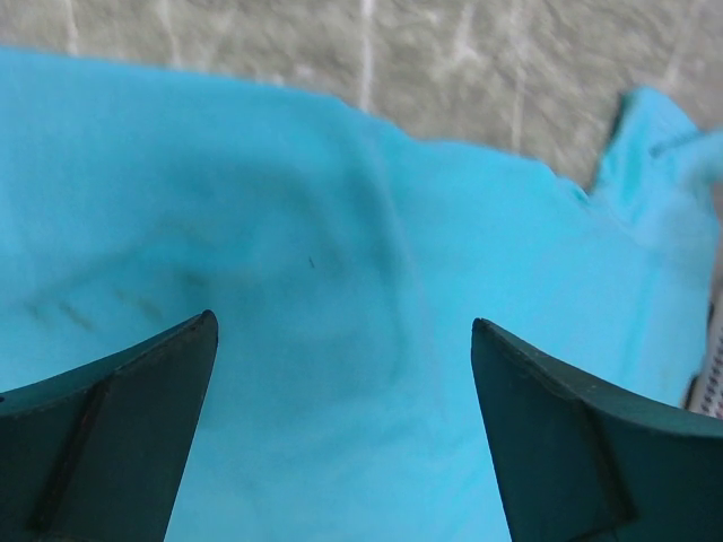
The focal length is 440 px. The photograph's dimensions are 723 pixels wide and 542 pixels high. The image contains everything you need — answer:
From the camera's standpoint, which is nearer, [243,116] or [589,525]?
[589,525]

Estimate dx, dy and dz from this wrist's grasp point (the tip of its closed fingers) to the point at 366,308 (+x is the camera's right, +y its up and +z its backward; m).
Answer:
(0.010, -0.001, -0.093)

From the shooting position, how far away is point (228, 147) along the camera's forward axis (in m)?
0.190

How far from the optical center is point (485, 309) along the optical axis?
0.949ft

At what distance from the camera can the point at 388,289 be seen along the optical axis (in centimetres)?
24.7

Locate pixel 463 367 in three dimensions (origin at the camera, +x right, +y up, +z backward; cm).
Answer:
(6.8, -6.2, -29.0)

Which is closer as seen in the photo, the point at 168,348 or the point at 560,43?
the point at 168,348

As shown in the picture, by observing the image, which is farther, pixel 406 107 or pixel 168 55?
pixel 406 107

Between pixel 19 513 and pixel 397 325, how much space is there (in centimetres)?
20.2

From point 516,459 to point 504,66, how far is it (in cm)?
22.9

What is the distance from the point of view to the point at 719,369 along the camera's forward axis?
1.462ft

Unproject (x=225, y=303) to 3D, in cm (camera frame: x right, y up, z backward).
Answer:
(-6.2, -1.3, -20.3)

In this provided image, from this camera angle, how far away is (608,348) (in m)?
0.376

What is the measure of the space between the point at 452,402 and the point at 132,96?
0.246 m

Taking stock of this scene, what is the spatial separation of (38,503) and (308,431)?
0.180m

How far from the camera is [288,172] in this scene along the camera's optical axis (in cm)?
20.5

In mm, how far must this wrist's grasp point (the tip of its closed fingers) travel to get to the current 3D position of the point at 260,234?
77

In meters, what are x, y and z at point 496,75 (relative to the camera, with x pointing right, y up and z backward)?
(0.079, 0.115, -0.254)

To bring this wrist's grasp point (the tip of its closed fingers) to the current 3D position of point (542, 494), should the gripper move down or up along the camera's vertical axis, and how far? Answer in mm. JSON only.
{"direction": "down", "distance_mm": 28}

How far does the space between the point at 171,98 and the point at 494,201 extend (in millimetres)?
188

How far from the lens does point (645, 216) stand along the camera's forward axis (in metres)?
0.363

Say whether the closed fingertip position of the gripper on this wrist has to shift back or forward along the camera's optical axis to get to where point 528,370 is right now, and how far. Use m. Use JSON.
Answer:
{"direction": "back", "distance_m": 0.051}

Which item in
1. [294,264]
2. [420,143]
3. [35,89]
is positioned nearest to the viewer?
[35,89]

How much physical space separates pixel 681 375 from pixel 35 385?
55.5 centimetres

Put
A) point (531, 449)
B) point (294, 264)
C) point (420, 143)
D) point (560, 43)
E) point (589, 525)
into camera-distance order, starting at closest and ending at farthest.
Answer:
point (589, 525)
point (531, 449)
point (294, 264)
point (420, 143)
point (560, 43)

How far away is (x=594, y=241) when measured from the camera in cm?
33.4

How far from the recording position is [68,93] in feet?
0.519
